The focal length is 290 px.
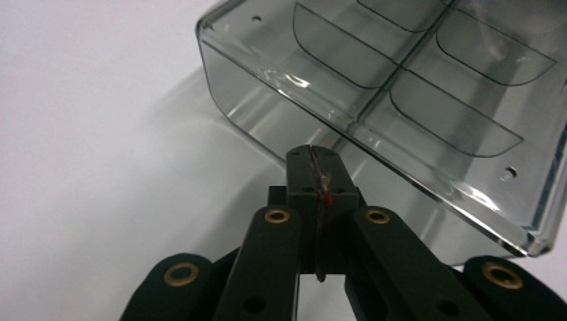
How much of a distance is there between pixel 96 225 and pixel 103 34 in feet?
0.354

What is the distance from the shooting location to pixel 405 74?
166 mm

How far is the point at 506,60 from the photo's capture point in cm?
18.0

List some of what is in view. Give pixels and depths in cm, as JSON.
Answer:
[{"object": "box wall", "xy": [268, 121], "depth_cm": 13.6}]

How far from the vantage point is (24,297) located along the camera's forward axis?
0.327 feet

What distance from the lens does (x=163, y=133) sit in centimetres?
13.4

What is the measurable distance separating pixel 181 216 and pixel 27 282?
0.055 meters

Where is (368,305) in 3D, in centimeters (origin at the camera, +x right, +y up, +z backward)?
(1.9, -3.2, -6.5)

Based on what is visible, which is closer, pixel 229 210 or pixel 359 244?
pixel 359 244

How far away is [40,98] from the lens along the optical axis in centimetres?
13.6

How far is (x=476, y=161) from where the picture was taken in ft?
0.436

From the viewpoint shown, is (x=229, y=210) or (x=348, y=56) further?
(x=348, y=56)

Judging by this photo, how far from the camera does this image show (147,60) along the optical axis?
152mm

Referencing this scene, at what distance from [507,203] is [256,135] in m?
0.111

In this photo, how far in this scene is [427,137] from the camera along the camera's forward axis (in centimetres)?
14.0

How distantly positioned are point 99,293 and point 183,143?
6.6 centimetres

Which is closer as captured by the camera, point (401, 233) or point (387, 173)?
point (401, 233)

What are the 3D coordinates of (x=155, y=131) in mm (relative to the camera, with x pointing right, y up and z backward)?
(-59, 13, -134)
